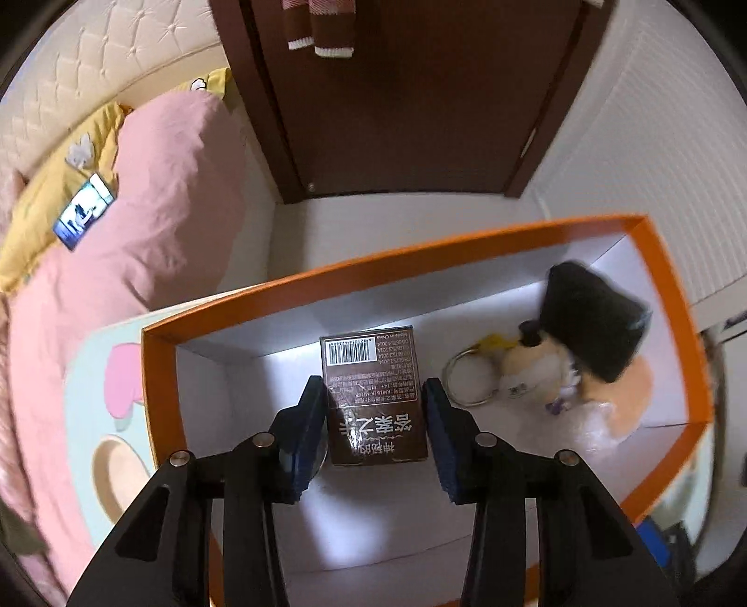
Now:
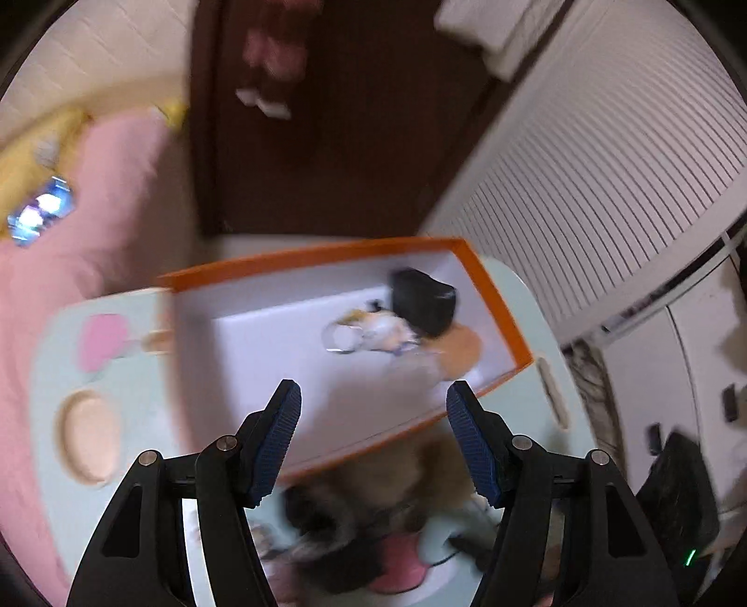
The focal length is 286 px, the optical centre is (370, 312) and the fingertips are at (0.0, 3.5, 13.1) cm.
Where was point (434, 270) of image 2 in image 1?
[601, 263]
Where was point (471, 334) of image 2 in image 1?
[645, 371]
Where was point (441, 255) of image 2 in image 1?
[613, 240]
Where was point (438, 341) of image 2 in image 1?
[609, 385]
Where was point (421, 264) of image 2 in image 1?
[586, 254]
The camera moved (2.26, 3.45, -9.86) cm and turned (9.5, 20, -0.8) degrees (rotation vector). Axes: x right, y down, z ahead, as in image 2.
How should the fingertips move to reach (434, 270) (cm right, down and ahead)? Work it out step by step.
Same point in image 1: (601, 263)
Lens distortion: too large to triangulate
Estimated depth ≈ 25.5 cm
Right of the camera ≈ 5.9 cm
Down from the camera ≈ -3.9 cm
From the fingertips = (right, down, depth) - fingertips = (5.9, -3.9, 25.5) - (0.0, 3.5, 13.1) = (5.9, -7.4, 12.4) cm
If I closed now, would that point be between the fingertips? no
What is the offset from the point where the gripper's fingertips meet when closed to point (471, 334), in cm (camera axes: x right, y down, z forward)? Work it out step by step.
Same point in image 1: (645, 371)
Lens distortion: too large to triangulate
Estimated depth ≈ 22.5 cm
Right of the camera ≈ 8.4 cm
Down from the camera ≈ 1.8 cm
From the fingertips = (right, down, depth) - fingertips = (8.4, 1.8, 22.5) - (0.0, 3.5, 13.1) = (8.4, -1.7, 9.4) cm
If I closed now, would that point be between the fingertips? no
